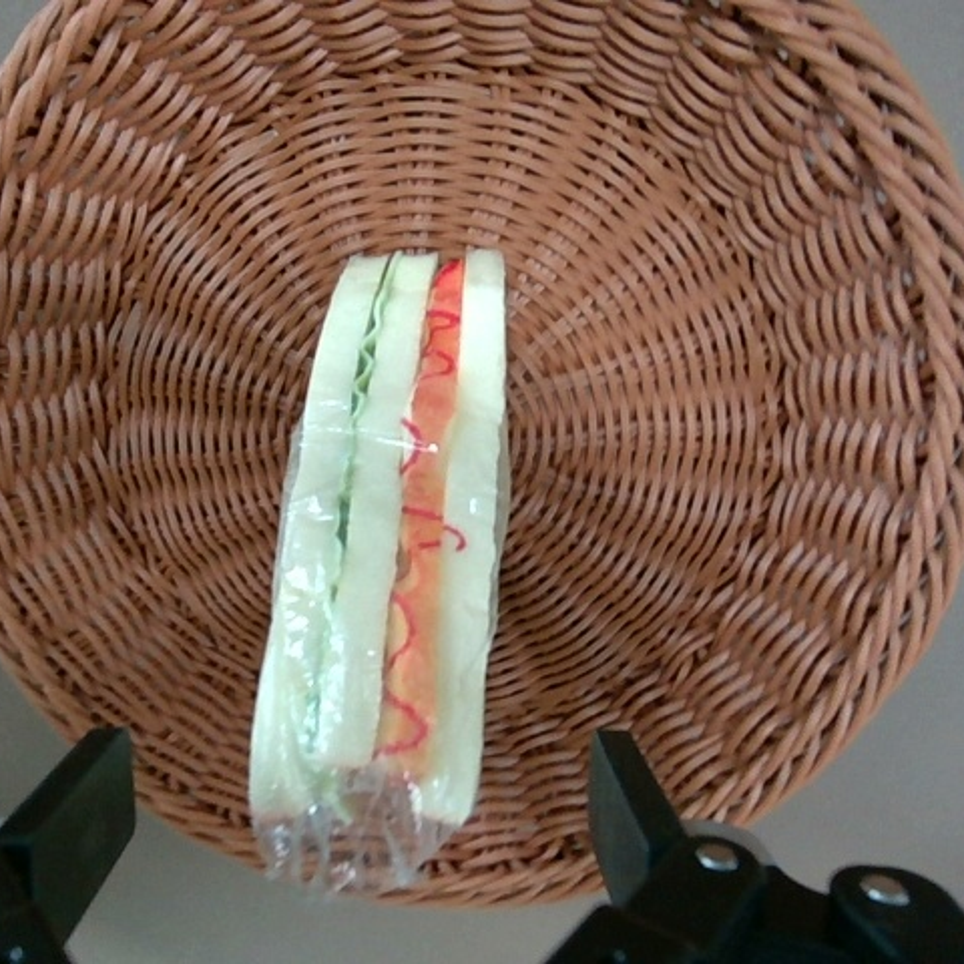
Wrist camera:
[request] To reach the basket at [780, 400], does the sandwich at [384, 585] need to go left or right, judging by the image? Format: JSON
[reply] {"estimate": "right"}
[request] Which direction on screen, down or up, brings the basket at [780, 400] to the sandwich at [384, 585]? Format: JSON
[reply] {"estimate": "down"}
